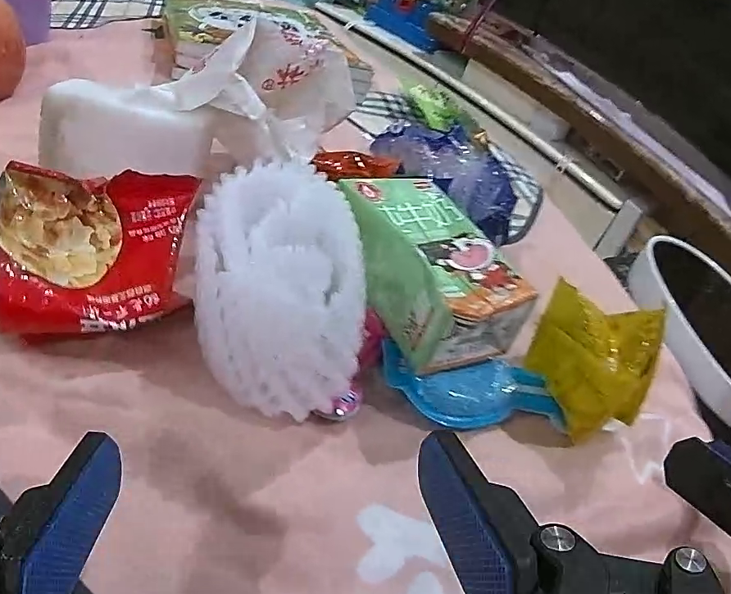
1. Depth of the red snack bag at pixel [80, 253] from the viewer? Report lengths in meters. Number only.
0.14
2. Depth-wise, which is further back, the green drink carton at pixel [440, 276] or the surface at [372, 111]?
surface at [372, 111]
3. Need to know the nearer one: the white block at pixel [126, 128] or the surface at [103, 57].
white block at pixel [126, 128]
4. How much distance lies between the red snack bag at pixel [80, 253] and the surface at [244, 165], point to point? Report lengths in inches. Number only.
4
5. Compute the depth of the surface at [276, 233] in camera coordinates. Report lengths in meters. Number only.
0.15
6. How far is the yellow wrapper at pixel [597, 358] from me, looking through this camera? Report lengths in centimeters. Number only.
19
